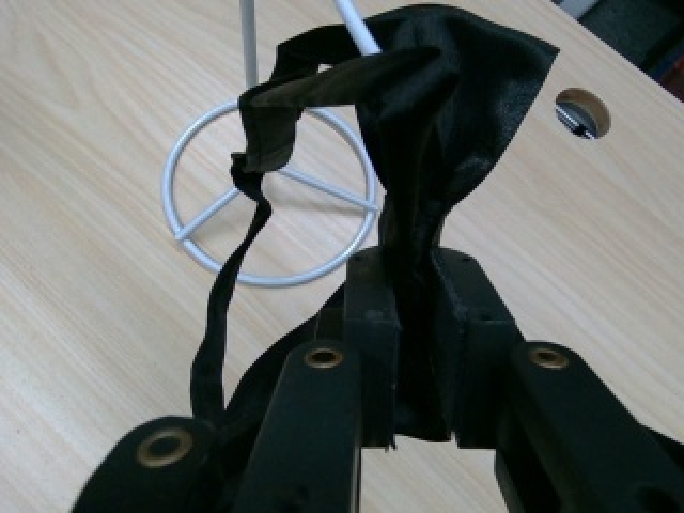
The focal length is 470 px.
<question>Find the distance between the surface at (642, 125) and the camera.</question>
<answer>About 37.1 centimeters.</answer>
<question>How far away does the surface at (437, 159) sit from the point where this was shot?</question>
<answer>About 8.4 centimeters.</answer>
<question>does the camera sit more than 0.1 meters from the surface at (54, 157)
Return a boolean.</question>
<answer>True</answer>
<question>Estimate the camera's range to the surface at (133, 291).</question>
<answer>About 27.7 centimeters.</answer>
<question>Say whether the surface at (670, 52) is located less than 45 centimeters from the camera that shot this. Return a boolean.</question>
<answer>False</answer>
